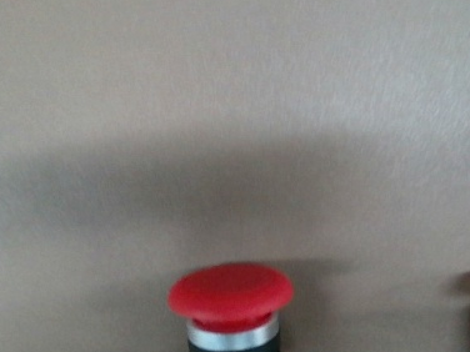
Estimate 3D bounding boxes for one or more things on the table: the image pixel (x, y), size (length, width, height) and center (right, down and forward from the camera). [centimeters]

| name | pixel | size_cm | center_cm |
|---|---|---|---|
| red push button | [225, 297] | [3.7, 1.6, 2.8] | [0.0, 3.8, 15.1] |

